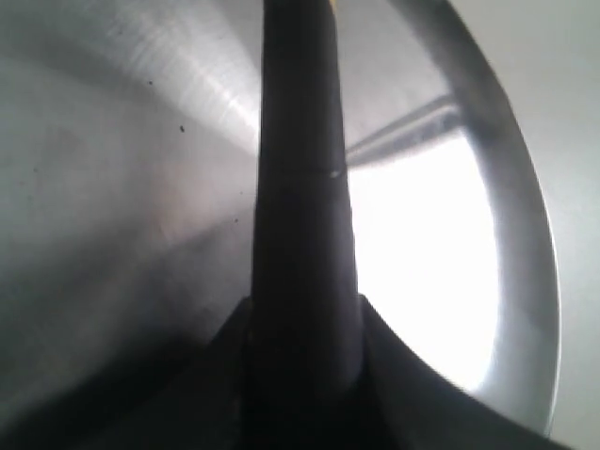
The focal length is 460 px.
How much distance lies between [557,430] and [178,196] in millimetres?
188

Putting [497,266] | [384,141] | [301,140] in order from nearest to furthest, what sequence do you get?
[301,140] < [384,141] < [497,266]

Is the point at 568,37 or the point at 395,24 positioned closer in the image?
the point at 395,24

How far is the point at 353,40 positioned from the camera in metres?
0.179

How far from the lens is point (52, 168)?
106mm

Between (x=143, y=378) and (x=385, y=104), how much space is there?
13.0cm

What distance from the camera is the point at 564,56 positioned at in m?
0.318

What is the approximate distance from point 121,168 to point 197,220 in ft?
0.077

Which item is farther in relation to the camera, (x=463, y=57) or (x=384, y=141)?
(x=463, y=57)

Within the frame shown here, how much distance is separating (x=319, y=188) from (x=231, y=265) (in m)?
0.049

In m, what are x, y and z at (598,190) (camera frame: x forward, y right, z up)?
(0.293, 0.187, 0.022)

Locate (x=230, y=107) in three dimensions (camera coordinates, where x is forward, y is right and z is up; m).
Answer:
(0.140, -0.021, 0.036)

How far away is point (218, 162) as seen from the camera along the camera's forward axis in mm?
134

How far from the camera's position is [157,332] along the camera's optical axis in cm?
11.3

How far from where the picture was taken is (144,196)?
118mm

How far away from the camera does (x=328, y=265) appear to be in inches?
3.33

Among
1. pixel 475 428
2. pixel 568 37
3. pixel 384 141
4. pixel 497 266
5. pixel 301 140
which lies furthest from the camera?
pixel 568 37

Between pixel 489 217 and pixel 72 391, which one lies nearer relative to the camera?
pixel 72 391

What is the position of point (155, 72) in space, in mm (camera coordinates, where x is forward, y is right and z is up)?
(128, -40, 43)

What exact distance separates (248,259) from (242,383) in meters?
0.056

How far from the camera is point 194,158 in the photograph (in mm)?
129

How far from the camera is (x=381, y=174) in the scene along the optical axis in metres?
0.171
